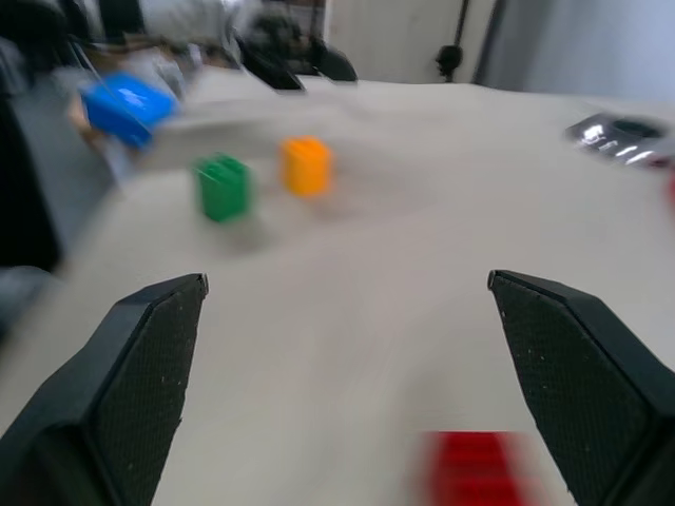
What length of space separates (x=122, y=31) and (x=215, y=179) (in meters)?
0.208

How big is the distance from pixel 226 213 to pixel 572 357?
0.893 ft

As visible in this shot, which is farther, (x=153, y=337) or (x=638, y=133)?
(x=638, y=133)

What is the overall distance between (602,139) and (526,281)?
1.745 ft

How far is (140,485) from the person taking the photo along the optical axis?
0.066 metres

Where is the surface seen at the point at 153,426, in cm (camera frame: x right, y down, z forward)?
(-3.1, 3.0, 7.1)

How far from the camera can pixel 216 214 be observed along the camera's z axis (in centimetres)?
30.9

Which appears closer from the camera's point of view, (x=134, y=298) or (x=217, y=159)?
(x=134, y=298)

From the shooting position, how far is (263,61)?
15.49 inches

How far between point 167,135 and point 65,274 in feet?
0.702

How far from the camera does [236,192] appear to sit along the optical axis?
30.9 centimetres

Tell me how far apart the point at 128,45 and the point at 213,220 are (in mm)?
215

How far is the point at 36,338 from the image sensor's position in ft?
0.722

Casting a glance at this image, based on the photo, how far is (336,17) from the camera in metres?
1.001

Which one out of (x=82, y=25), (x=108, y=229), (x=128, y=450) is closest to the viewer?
(x=128, y=450)

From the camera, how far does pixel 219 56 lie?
41.6cm

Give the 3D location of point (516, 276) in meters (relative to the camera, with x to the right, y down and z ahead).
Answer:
(0.041, 0.006, 0.093)

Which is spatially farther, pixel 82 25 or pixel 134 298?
pixel 82 25

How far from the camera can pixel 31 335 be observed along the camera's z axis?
0.726 feet

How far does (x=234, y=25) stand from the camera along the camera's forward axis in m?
0.387

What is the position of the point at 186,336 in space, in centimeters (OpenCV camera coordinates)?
(-3.1, 1.8, 8.7)

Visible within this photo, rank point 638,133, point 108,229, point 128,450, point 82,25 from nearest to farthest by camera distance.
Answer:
point 128,450, point 108,229, point 82,25, point 638,133

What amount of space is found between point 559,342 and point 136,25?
0.441m
